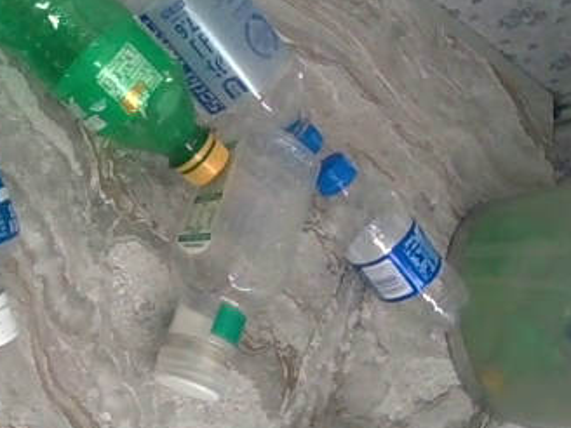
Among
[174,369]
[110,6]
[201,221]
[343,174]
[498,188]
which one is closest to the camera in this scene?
[110,6]

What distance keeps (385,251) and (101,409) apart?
0.222 m

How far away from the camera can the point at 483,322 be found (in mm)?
578

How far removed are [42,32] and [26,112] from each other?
0.179 feet

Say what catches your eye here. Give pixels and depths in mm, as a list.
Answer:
- bin (566,324): 522 mm
- green bottle (87,53): 332 mm

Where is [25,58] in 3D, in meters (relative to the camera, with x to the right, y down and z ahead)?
(-0.132, -0.079, 0.340)

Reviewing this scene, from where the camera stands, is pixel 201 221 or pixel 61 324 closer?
pixel 61 324

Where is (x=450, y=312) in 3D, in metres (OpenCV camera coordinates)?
(0.122, 0.074, 0.515)

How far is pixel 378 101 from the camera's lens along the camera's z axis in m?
0.582

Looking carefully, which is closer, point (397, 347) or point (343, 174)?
point (343, 174)

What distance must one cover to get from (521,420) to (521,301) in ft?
0.391

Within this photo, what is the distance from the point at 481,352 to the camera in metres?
0.581

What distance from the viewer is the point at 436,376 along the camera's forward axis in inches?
23.02

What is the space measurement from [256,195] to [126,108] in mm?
93

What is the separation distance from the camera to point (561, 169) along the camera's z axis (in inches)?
34.47

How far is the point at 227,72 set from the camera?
40.1 cm

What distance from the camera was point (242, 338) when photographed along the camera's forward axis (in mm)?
445

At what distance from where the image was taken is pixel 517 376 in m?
0.560
